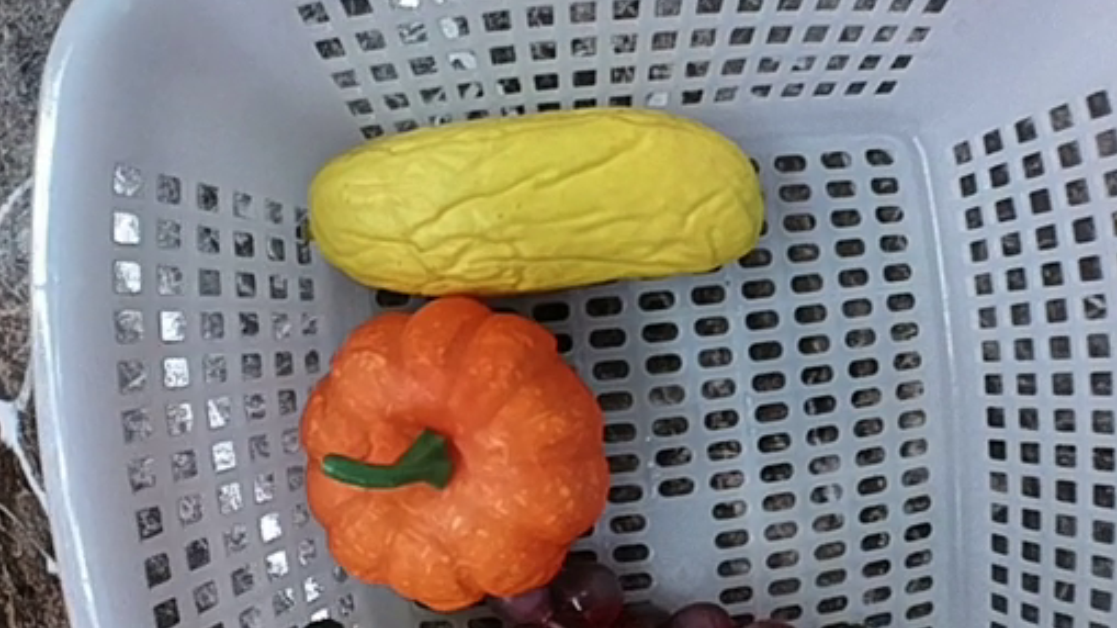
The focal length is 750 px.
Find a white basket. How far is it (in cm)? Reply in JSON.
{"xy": [944, 422], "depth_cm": 22.2}
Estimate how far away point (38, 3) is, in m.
0.232
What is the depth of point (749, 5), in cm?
17.3
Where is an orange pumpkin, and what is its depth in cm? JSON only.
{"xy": [453, 429], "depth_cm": 16.7}
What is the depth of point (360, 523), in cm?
16.4
